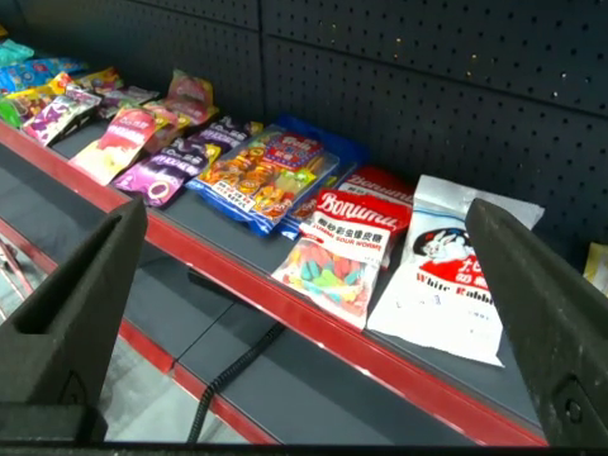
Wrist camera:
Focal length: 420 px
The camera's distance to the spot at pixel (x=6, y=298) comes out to 107cm.
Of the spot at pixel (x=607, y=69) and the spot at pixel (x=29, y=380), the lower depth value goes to the spot at pixel (x=29, y=380).
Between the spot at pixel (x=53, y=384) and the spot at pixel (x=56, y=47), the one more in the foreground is the spot at pixel (x=53, y=384).
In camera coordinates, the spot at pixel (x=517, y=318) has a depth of 10cm.
